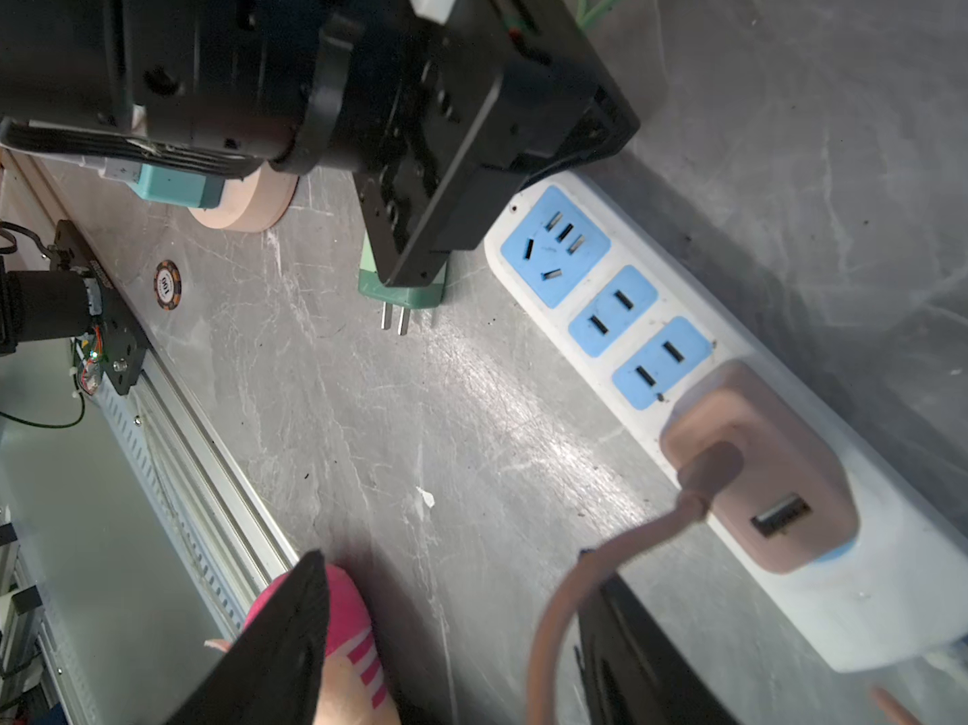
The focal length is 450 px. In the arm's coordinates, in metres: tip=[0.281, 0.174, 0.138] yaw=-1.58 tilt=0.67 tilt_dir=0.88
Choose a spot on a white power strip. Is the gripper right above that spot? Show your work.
White power strip: pixel (895, 594)
Going straight down, the gripper lands at: (603, 422)
Gap right in the image: about 0.091 m
Gap up in the image: about -0.027 m
Image right, in the arm's axes = (cos(yaw), sin(yaw)) = (cos(-1.58), sin(-1.58)) = (-0.009, -1.000)
Image up, in the arm's axes = (-sin(yaw), cos(yaw)) = (1.000, -0.009)
Move = gap right * image right + gap up * image up = 0.091 * (-0.009, -1.000) + (-0.027) * (1.000, -0.009) = (-0.028, -0.091) m
New position = tip + move = (0.281, 0.174) + (-0.028, -0.091) = (0.253, 0.083) m
Length of the move = sqrt((-0.028)^2 + (-0.091)^2) = 0.095 m
Lined up (within 0.02 m)? 0.095 >= 0.02, so no
